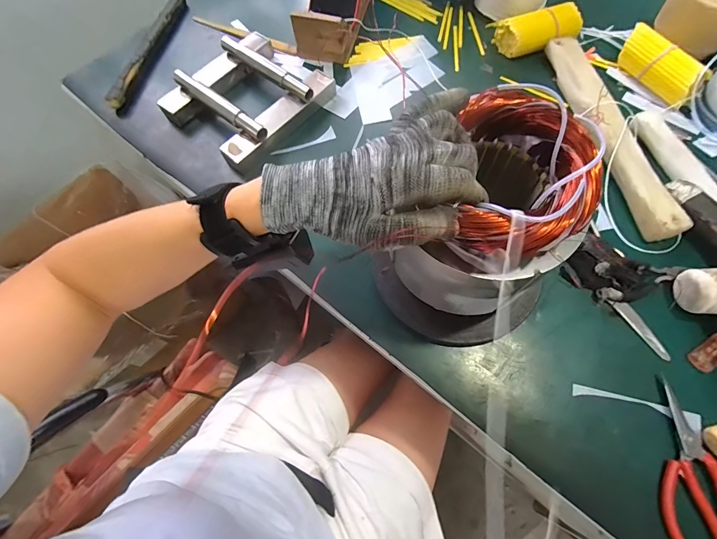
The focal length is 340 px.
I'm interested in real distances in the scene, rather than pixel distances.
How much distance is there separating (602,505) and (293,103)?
0.583 meters

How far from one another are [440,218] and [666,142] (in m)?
0.437

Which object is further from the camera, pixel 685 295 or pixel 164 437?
pixel 164 437

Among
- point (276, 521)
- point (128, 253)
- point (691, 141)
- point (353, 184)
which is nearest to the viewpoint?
point (353, 184)

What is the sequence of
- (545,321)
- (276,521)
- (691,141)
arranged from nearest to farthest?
(276,521), (545,321), (691,141)

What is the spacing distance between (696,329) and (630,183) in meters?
0.181

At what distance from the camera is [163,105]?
490 millimetres

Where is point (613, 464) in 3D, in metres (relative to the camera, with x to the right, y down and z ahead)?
(0.243, 0.185, 0.324)

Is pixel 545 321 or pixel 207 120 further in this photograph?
pixel 207 120

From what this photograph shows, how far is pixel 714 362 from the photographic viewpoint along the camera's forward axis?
34.6 cm

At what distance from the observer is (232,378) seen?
1.887ft

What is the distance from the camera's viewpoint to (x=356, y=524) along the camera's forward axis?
0.430 metres

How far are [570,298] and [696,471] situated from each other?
0.612ft

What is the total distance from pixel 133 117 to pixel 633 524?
2.551 ft

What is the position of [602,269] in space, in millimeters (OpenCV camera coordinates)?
(274, 0, 382)

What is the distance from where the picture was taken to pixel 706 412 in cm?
33.2

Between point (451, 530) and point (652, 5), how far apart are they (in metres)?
1.242

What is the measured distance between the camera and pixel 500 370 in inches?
14.45

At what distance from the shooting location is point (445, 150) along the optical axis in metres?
0.225

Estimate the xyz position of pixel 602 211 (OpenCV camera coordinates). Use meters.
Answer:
(0.304, -0.072, 0.424)

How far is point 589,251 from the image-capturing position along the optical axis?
39.6 centimetres

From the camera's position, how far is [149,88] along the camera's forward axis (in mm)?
556

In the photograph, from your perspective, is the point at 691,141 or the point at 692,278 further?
the point at 691,141
